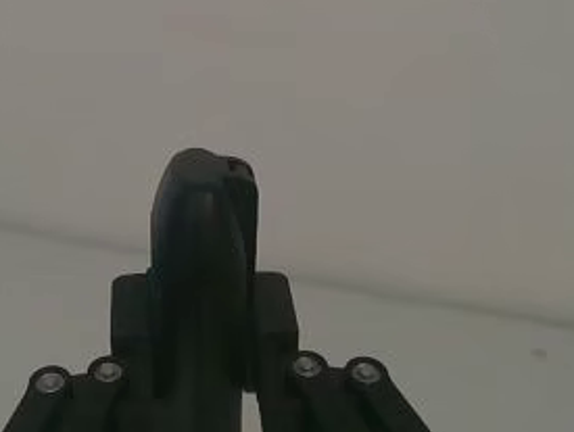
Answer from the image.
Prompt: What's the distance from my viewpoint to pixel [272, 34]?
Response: Looks like 47.9 cm.

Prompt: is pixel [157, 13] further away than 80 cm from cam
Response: No

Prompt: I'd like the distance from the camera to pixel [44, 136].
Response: It's 53.4 cm away.

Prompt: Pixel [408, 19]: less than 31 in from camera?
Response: Yes

